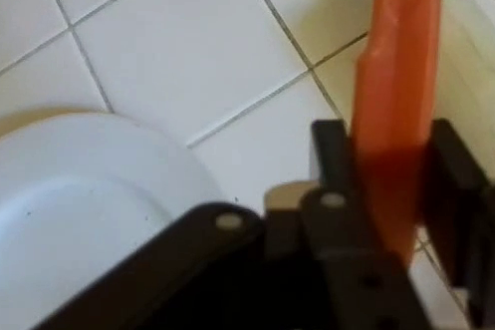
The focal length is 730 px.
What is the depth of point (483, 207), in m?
0.127
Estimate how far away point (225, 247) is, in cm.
11.3
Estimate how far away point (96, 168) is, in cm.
40.3
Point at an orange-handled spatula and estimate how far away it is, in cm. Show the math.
Position in the image: (396, 88)
Opposite edges: (354, 81), (436, 88)
Size in pixels = sqrt((436 - 354)^2 + (88 - 81)^2) = 82 px
True size ≈ 1.7 cm
Depth = focal length * true size / size in pixels = 730 * 1.7 / 82 = 15.1 cm
